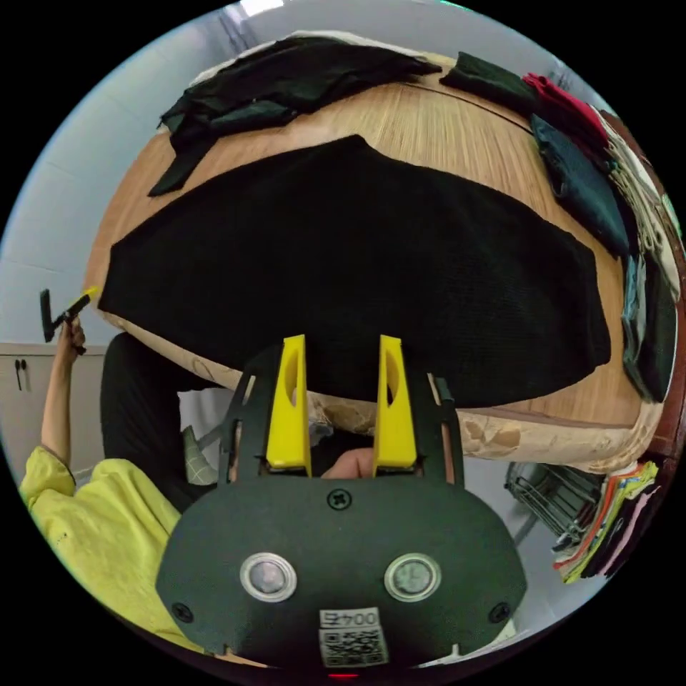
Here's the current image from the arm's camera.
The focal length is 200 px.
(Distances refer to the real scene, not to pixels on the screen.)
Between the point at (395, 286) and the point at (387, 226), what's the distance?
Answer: 82 mm
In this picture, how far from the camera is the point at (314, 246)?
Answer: 231 mm
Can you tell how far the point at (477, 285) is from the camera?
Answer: 206 mm
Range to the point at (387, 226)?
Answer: 222 mm
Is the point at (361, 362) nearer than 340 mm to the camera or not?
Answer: yes
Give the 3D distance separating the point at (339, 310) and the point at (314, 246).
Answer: 90 mm
